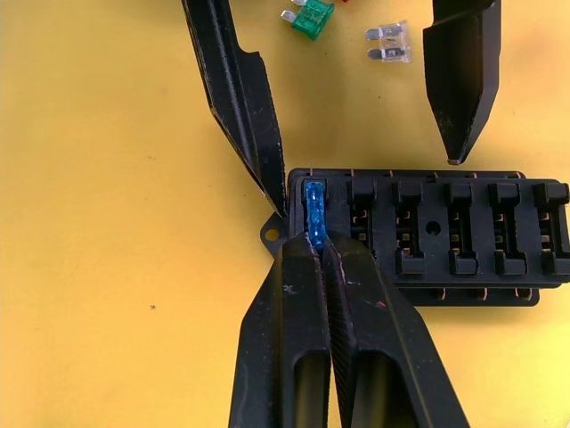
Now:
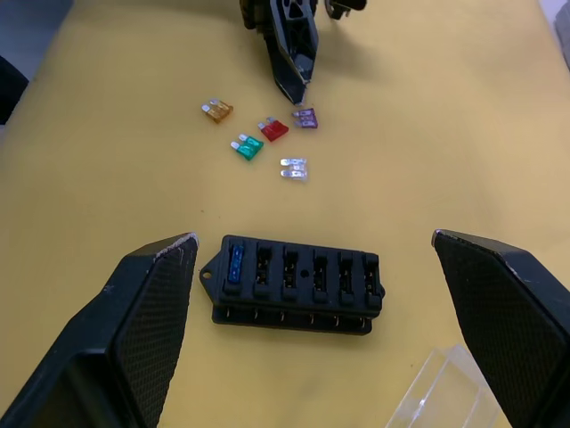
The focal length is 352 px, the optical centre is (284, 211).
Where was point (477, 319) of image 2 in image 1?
on the gripper
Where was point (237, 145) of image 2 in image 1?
[292, 16]
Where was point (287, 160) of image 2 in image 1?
[375, 30]
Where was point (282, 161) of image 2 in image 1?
[368, 34]
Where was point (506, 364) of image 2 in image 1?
on the gripper
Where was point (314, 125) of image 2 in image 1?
out of view
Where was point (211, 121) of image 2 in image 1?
out of view
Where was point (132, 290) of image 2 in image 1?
on the gripper
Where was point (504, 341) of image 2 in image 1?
on the gripper
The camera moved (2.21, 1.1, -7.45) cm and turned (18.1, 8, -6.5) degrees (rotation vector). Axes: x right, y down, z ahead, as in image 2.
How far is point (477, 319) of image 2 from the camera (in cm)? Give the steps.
Same point in image 1: it moves with the camera, so can't triangulate
Depth ≈ 8.2 cm
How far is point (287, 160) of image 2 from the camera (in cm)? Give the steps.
Same point in image 1: (375, 30)
Lens distortion: small
Without the rotation = (375, 30) rotated by (-18.1, -8, 6.5) degrees = (329, 164)
Disparity in x = 329 − 287 = 42 px
Pixels from centre = 329 − 284 = 45 px
Depth = (focal length × move right − pixels from centre × move ahead) / disparity = (352 × 2.21 − 45 × (-7.45)) / 42 = (777.92 − (-335.25)) / 42 = 1113.17 / 42 = 26.5 cm
